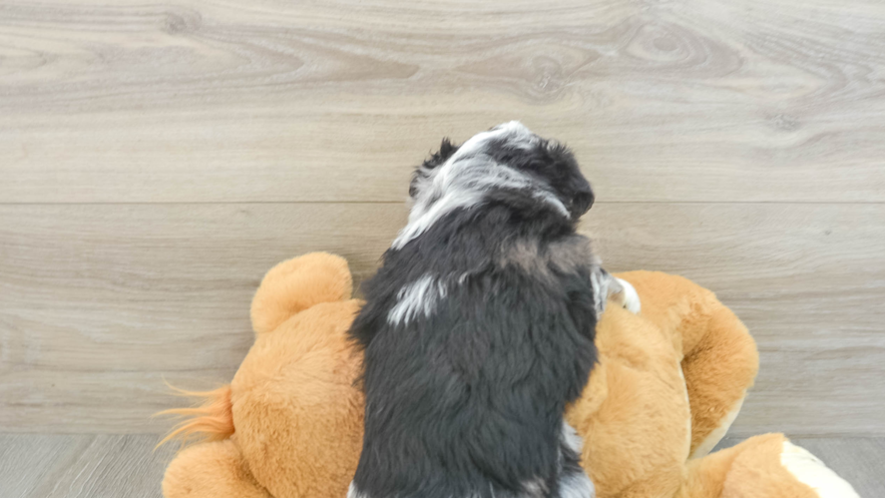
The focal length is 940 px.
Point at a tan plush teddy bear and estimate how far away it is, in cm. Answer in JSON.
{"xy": [622, 458], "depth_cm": 52.5}
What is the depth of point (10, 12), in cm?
60.1
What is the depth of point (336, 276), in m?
0.620
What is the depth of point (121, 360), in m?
0.686
